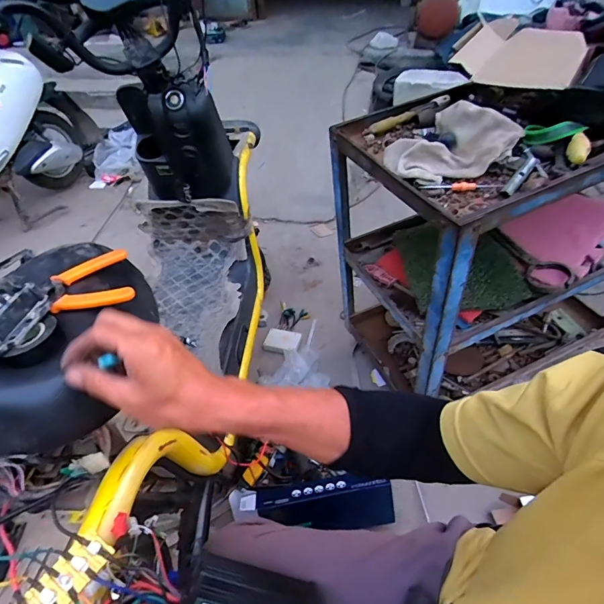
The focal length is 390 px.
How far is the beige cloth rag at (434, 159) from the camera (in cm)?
69.6
